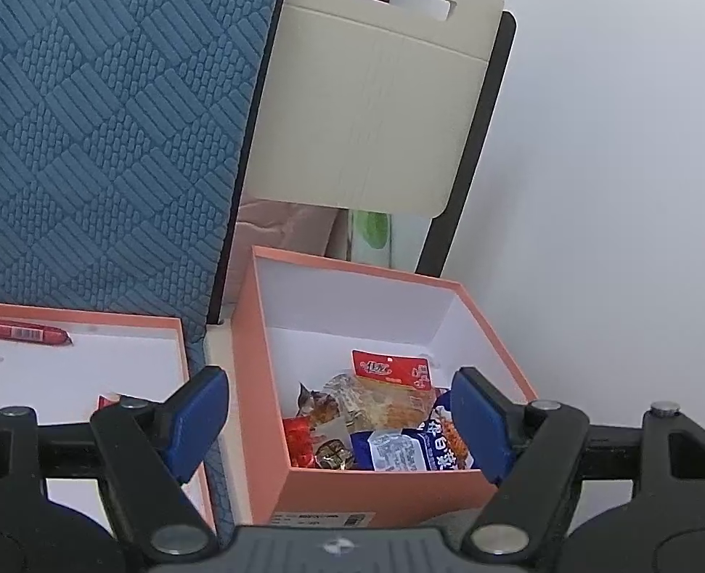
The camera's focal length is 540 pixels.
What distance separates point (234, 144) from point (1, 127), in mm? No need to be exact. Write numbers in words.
two hundred sixty-six millimetres
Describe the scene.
A black gripper faces an open, salmon-coloured box with a white interior that holds several colourful wrapped packets. To its left is a shallower tray with a matching rim and a red wrapped item inside. Behind them are a blue textured panel, a beige panel and a plain pale wall.
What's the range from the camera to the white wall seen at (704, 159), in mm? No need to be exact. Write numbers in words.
five hundred sixty-four millimetres
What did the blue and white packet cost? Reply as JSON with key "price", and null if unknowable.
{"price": null}
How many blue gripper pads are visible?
Two blue pads
